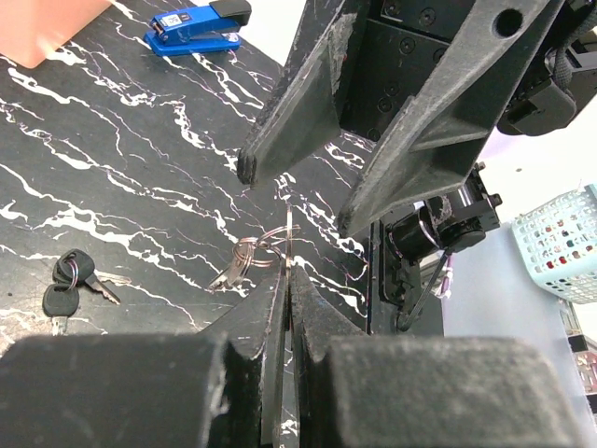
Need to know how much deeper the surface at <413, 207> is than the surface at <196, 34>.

Approximately 102 mm.

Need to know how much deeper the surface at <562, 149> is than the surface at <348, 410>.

Approximately 353 mm.

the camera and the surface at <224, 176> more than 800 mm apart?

No.

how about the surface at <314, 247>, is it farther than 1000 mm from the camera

No.

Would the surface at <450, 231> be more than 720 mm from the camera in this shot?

No.

